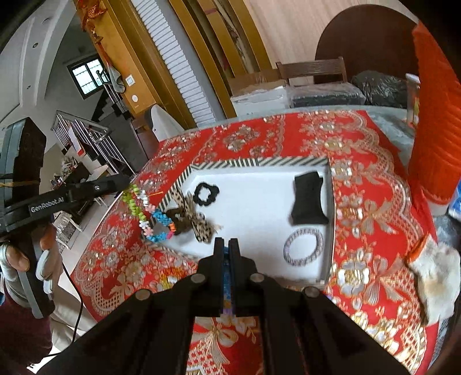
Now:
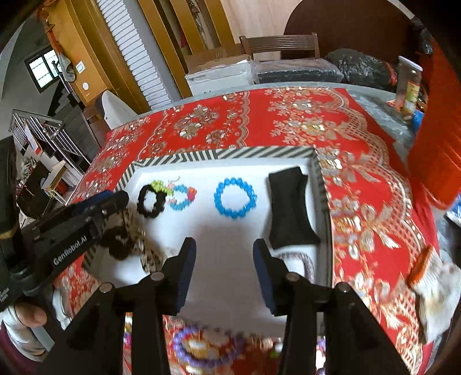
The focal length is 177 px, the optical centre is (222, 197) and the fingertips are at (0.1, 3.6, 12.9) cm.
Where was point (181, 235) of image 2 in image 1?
[227, 217]
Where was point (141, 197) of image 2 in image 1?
[197, 191]
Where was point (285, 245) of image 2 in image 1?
[303, 223]
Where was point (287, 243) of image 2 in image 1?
[304, 222]
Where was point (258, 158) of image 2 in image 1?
[288, 166]
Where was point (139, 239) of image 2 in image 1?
[194, 217]
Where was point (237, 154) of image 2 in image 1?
[272, 162]
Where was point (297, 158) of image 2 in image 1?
[317, 166]
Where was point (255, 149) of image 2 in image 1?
[286, 159]
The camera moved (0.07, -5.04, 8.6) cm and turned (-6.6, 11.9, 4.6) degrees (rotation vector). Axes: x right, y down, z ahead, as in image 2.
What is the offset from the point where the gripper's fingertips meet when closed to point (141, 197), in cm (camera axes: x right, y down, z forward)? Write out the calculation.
Match in image 1: (197, 191)
Lens distortion: small
With the camera's turn undone = (197, 191) rotated by (6.6, -11.9, -4.6) degrees = (156, 173)
Parallax in y = 173 − 197 = -24 px
Pixels from centre = 173 − 197 = -24 px
Depth = (focal length × move down − pixels from centre × move ahead) ÷ parallax = (177 × (-5.04) − (-24) × 8.6) ÷ (-24) = (-892.08 − (-206.4)) ÷ (-24) = -685.68 ÷ (-24) = 28.6 cm
Right of the camera ≈ -14.2 cm
Down from the camera ≈ 0.0 cm
Offset = (right, down, depth) − fingertips = (-14.2, 0.0, 28.6) − (0.1, 3.6, 12.9) = (-14.3, -3.6, 15.7) cm
Between the fingers? no
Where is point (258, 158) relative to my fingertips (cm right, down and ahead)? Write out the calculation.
Match in image 1: (288, 166)
Lens distortion: too large to triangulate
Depth by eye ≈ 25.4 cm
Right of the camera ≈ 5.3 cm
Down from the camera ≈ -5.7 cm
Offset = (right, down, depth) − fingertips = (5.3, -5.7, 25.4) − (0.1, 3.6, 12.9) = (5.2, -9.3, 12.5) cm
Between the fingers? no
